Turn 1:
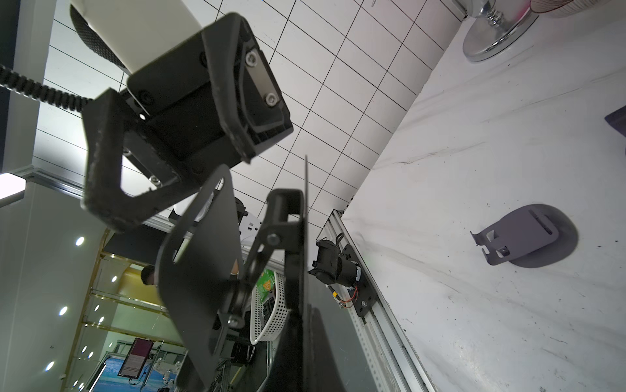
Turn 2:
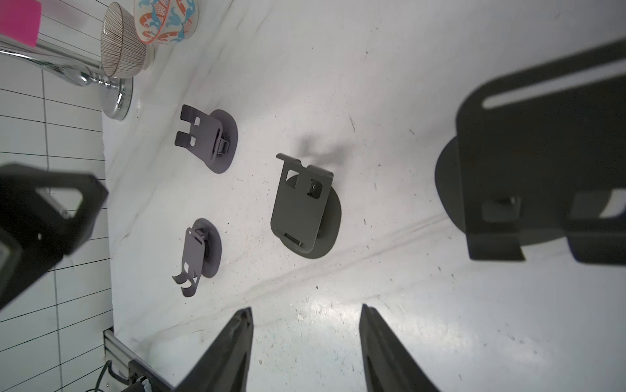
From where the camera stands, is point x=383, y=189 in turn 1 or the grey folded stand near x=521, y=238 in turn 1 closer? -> The grey folded stand near x=521, y=238 in turn 1
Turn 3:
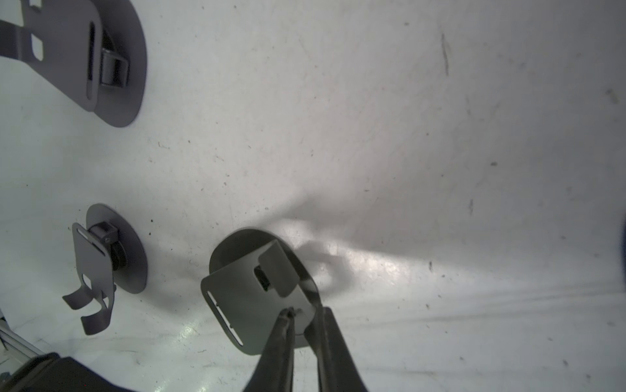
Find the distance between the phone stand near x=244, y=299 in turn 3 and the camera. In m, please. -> 0.13 metres
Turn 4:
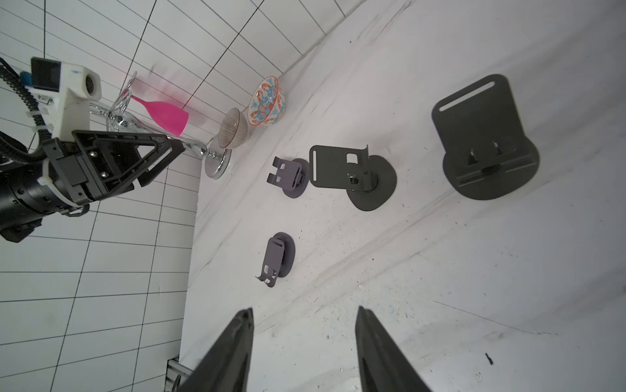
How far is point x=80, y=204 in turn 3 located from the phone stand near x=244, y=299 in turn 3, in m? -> 0.20 metres
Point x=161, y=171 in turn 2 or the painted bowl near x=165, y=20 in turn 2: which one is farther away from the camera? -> Point x=161, y=171 in turn 2
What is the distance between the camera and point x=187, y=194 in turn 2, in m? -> 0.37 metres
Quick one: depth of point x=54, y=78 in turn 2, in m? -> 0.60 metres
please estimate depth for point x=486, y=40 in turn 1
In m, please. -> 0.49 metres
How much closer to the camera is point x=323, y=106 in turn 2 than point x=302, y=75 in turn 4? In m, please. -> 0.32 metres
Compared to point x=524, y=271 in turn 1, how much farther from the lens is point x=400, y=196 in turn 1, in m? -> 0.27 metres
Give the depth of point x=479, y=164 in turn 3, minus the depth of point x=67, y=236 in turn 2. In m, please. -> -0.06 metres
